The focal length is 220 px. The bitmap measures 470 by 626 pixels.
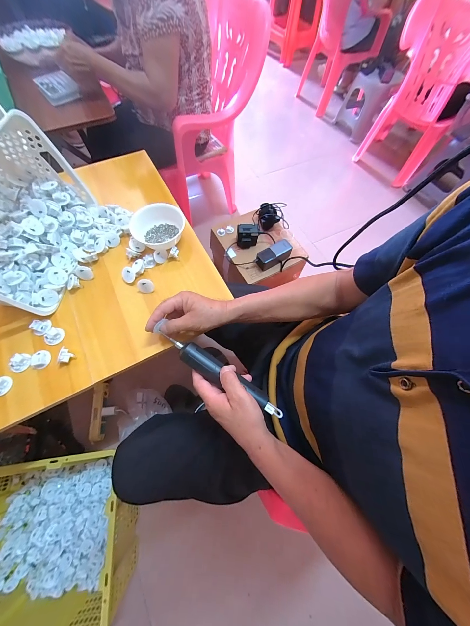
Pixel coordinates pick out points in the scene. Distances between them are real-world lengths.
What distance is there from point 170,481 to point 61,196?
0.604m

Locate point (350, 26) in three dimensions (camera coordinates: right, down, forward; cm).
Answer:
(67.7, -168.0, 127.5)

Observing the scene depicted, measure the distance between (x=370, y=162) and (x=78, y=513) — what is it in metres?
2.292

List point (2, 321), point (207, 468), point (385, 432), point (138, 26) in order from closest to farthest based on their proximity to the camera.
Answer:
point (385, 432) → point (207, 468) → point (2, 321) → point (138, 26)

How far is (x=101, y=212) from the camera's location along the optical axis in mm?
520

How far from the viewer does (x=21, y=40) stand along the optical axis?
74.5 cm

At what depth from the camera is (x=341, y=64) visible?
4.767ft

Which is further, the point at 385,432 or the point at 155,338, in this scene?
the point at 155,338

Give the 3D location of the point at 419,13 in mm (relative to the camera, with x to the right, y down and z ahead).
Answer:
(743, -1206, 876)

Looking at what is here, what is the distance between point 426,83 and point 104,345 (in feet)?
5.623

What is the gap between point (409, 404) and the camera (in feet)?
0.660

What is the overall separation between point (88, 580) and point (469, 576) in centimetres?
86.6

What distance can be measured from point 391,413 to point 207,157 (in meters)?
1.063

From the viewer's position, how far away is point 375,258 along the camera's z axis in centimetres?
31.7

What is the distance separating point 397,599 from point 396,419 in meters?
0.211

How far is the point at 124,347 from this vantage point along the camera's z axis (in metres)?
0.413

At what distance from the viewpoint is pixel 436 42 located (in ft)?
2.984

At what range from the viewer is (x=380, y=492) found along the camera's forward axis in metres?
0.213

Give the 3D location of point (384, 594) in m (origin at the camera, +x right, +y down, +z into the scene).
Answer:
(0.164, 0.309, 0.239)

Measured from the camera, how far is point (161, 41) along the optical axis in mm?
562

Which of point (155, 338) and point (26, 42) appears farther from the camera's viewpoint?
point (26, 42)

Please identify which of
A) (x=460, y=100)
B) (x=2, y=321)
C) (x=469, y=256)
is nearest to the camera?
(x=469, y=256)

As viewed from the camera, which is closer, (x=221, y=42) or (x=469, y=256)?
(x=469, y=256)
